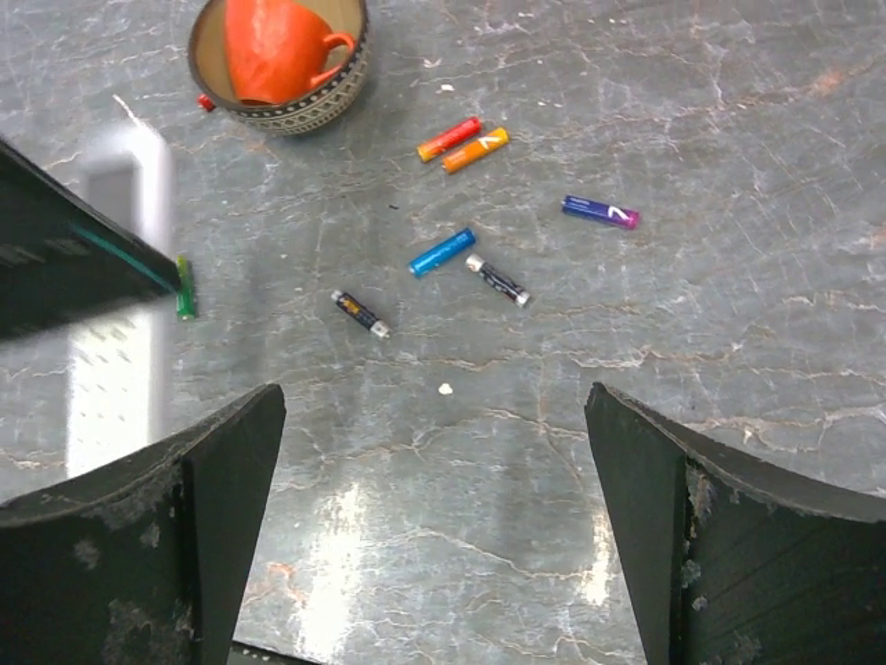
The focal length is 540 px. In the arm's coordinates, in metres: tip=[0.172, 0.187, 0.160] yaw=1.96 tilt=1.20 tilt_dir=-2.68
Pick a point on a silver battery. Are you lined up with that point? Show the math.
Silver battery: pixel (496, 279)
Where the gripper would land if lowered straight down: (484, 450)
Error right in the image ≈ 0.010 m
Error up in the image ≈ 0.094 m
Image right, in the arm's axes = (cos(yaw), sin(yaw)) = (cos(1.96), sin(1.96)) = (-0.379, 0.925)
Image up, in the arm's axes = (-sin(yaw), cos(yaw)) = (-0.925, -0.379)
Move = error right × image right + error up × image up = 0.010 × (-0.379, 0.925) + 0.094 × (-0.925, -0.379) = (-0.091, -0.026) m
Target = tip + move = (0.172, 0.187) + (-0.091, -0.026) = (0.081, 0.161) m
Distance to move = √((-0.091)² + (-0.026)²) = 0.095 m
Lined up (within 0.02 m)? 0.095 ≥ 0.02, so no
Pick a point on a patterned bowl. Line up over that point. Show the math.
Patterned bowl: pixel (326, 100)
Where the gripper would land if lowered straight down: (484, 450)
Error right in the image ≈ -0.080 m
Error up in the image ≈ 0.195 m
Image right, in the arm's axes = (cos(yaw), sin(yaw)) = (cos(1.96), sin(1.96)) = (-0.379, 0.925)
Image up, in the arm's axes = (-sin(yaw), cos(yaw)) = (-0.925, -0.379)
Move = error right × image right + error up × image up = -0.080 × (-0.379, 0.925) + 0.195 × (-0.925, -0.379) = (-0.150, -0.148) m
Target = tip + move = (0.172, 0.187) + (-0.150, -0.148) = (0.022, 0.039) m
Distance to move = √((-0.150)² + (-0.148)²) = 0.211 m
Lined up to begin with (within 0.02 m)? 0.211 ≥ 0.02, so no
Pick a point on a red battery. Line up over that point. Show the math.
Red battery: pixel (450, 137)
Where the gripper would land if lowered straight down: (484, 450)
Error right in the image ≈ -0.013 m
Error up in the image ≈ 0.191 m
Image right, in the arm's axes = (cos(yaw), sin(yaw)) = (cos(1.96), sin(1.96)) = (-0.379, 0.925)
Image up, in the arm's axes = (-sin(yaw), cos(yaw)) = (-0.925, -0.379)
Move = error right × image right + error up × image up = -0.013 × (-0.379, 0.925) + 0.191 × (-0.925, -0.379) = (-0.172, -0.084) m
Target = tip + move = (0.172, 0.187) + (-0.172, -0.084) = (0.000, 0.103) m
Distance to move = √((-0.172)² + (-0.084)²) = 0.191 m
Lined up to begin with (within 0.02 m)? 0.191 ≥ 0.02, so no
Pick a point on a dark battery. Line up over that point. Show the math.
Dark battery: pixel (359, 312)
Where the gripper would land if lowered straight down: (484, 450)
Error right in the image ≈ -0.069 m
Error up in the image ≈ 0.079 m
Image right, in the arm's axes = (cos(yaw), sin(yaw)) = (cos(1.96), sin(1.96)) = (-0.379, 0.925)
Image up, in the arm's axes = (-sin(yaw), cos(yaw)) = (-0.925, -0.379)
Move = error right × image right + error up × image up = -0.069 × (-0.379, 0.925) + 0.079 × (-0.925, -0.379) = (-0.047, -0.094) m
Target = tip + move = (0.172, 0.187) + (-0.047, -0.094) = (0.125, 0.093) m
Distance to move = √((-0.047)² + (-0.094)²) = 0.105 m
Lined up to begin with (within 0.02 m)? 0.105 ≥ 0.02, so no
